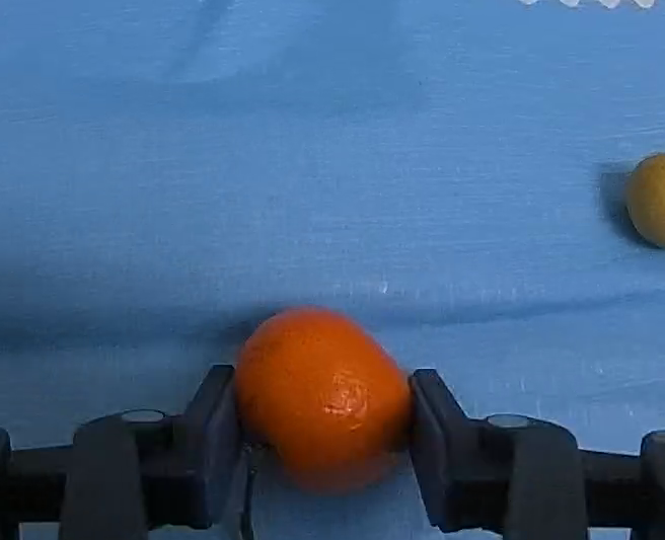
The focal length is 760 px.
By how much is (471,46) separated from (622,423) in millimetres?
120

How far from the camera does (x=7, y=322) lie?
175mm

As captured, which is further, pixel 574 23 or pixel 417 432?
pixel 574 23

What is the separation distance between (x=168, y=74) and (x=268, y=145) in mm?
38

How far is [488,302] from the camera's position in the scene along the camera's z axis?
18.7cm

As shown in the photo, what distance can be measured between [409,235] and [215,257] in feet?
0.162

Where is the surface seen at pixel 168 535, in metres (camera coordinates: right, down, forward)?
(-0.036, 0.060, 0.159)

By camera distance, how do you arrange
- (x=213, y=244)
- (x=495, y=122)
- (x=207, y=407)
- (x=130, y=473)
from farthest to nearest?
(x=495, y=122)
(x=213, y=244)
(x=207, y=407)
(x=130, y=473)

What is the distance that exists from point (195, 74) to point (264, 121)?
0.026 m

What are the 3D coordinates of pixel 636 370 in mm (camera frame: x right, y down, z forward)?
(78, 27, 182)

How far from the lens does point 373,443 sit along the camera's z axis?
0.436ft

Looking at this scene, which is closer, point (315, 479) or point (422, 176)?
point (315, 479)

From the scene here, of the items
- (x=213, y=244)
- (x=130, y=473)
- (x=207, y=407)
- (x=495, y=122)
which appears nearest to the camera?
(x=130, y=473)

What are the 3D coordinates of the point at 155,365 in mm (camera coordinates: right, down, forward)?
(-42, 23, 174)

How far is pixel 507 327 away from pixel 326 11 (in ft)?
0.364

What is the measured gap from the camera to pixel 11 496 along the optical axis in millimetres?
92

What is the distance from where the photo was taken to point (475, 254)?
0.192 meters

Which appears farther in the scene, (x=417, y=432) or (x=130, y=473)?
(x=417, y=432)

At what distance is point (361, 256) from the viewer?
0.620ft

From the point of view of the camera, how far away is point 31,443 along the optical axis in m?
0.164

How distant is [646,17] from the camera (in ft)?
0.766

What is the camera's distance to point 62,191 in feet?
0.622

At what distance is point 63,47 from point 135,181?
0.053m
